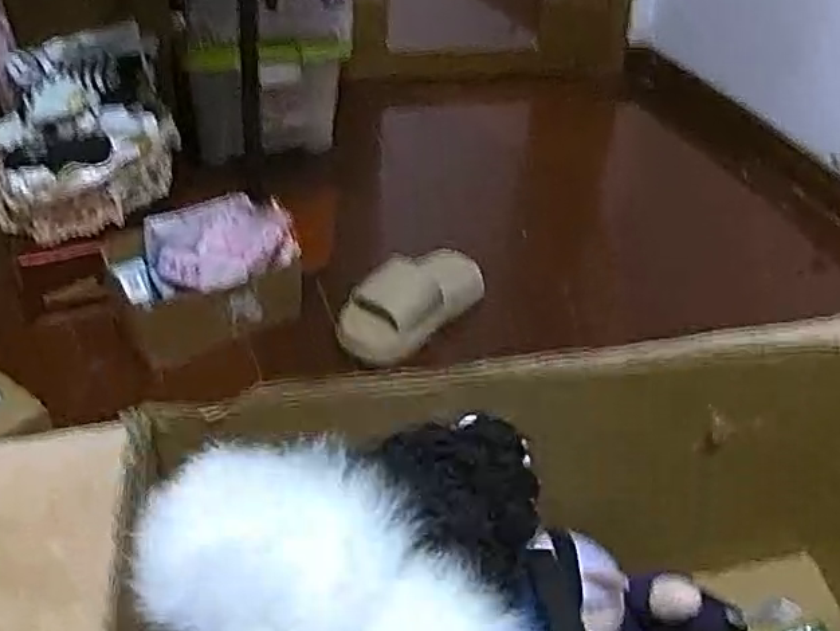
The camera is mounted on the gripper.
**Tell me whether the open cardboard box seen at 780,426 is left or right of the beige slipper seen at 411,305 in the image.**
right

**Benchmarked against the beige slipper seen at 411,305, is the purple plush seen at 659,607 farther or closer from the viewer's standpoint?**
closer

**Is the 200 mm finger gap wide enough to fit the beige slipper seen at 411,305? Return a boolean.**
true

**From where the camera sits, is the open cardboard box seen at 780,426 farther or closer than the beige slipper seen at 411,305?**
closer

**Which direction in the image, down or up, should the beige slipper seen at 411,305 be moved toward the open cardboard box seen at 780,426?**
down

